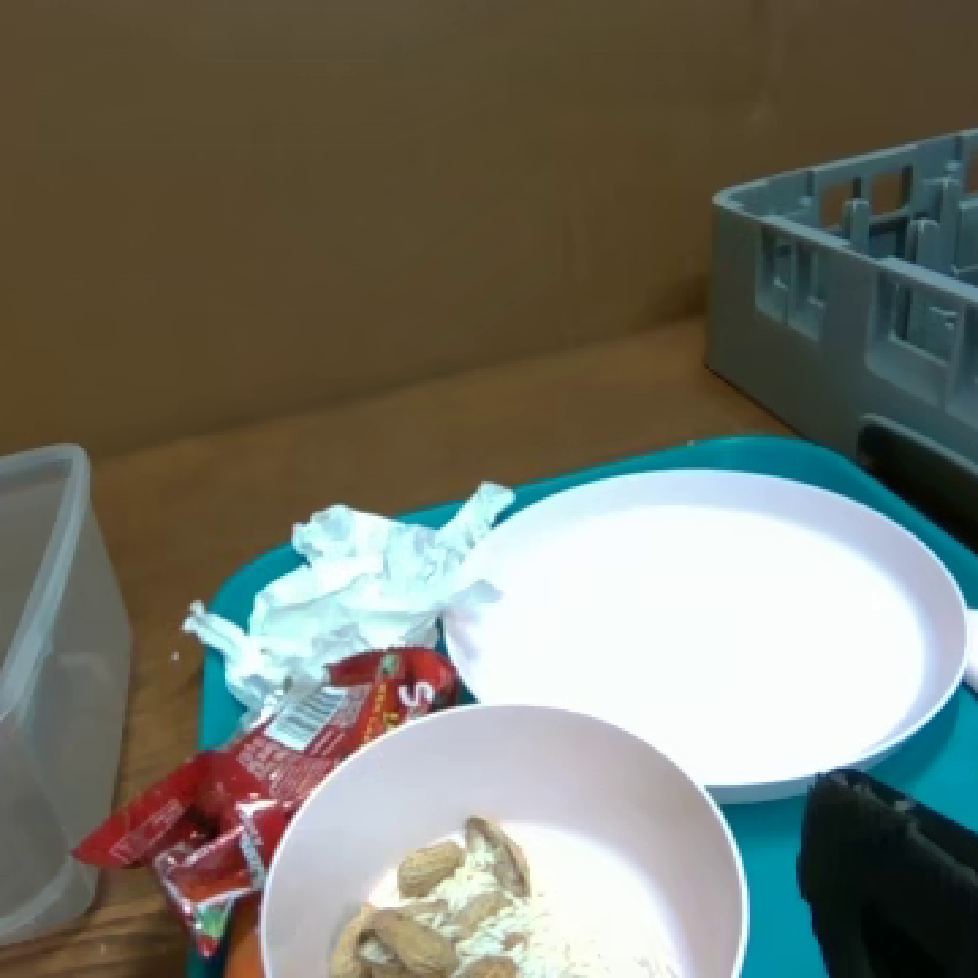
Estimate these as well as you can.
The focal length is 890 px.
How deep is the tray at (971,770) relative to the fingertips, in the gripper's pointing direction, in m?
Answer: To be level with the tray at (971,770), the gripper must still advance 0.133 metres.
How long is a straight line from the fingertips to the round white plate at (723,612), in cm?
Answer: From the end effector fingertips to the round white plate at (723,612) it is 28.8 centimetres.
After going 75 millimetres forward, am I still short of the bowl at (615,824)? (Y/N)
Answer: Y
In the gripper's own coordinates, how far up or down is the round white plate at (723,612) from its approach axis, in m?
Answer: The up/down move of the end effector in its own frame that lines it up with the round white plate at (723,612) is 0.125 metres down.
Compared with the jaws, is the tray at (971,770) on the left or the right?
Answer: To center on the tray at (971,770), the arm must translate right.
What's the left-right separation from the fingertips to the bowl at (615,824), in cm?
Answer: Measured sideways from the fingers, the position of the bowl at (615,824) is 6.7 centimetres right.
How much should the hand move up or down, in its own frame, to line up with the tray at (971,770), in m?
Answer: In the gripper's own frame, the vertical correction needed to align with the tray at (971,770) is 0.123 metres down.
